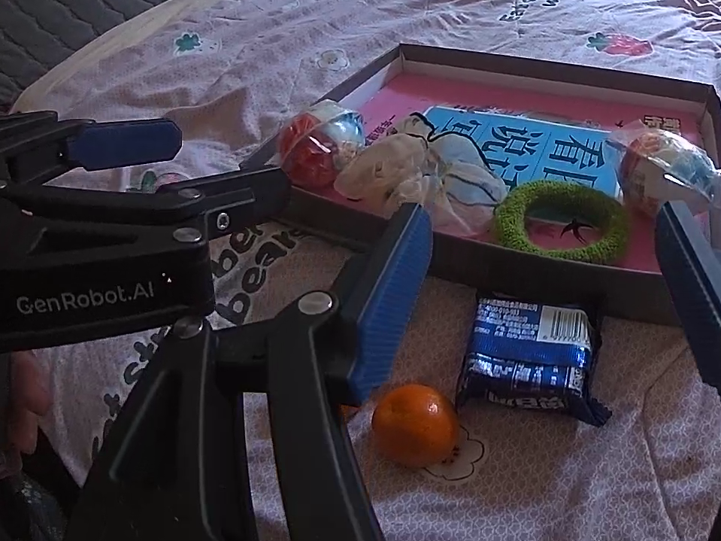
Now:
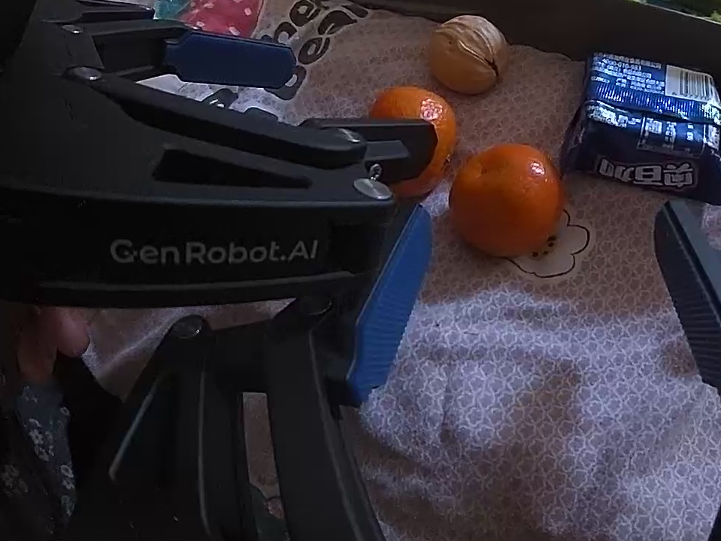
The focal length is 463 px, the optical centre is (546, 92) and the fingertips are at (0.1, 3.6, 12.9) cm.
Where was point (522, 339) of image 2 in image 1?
[435, 527]
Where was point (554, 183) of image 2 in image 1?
[448, 419]
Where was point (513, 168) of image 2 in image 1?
[413, 413]
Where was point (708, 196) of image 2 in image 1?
[579, 416]
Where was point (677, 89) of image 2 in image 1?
[548, 331]
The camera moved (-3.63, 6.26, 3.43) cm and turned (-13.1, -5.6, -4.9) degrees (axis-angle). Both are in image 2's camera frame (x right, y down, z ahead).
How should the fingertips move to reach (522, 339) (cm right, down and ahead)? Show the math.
Same point in image 1: (435, 527)
Lens distortion: too large to triangulate
Depth by eye ≈ 12.1 cm
Right of the camera ≈ -0.7 cm
Down from the camera ≈ 7.2 cm
Offset = (right, down, depth) - fingertips = (-0.7, 7.2, 12.1) - (0.1, 3.6, 12.9) = (-0.8, 3.6, -0.8) cm
Between the fingers? no
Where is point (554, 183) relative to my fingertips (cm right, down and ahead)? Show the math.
Same point in image 1: (448, 419)
Lens distortion: too large to triangulate
Depth by eye ≈ 14.5 cm
Right of the camera = (x - centre x) * depth / focal length = (554 - 546) * 14.5 / 463 = 0.3 cm
Down from the camera = (y - centre y) * depth / focal length = (183 - 92) * 14.5 / 463 = 2.8 cm
Offset = (right, down, depth) - fingertips = (0.3, 2.8, 14.5) - (0.1, 3.6, 12.9) = (0.2, -0.8, 1.6) cm
Between the fingers? no
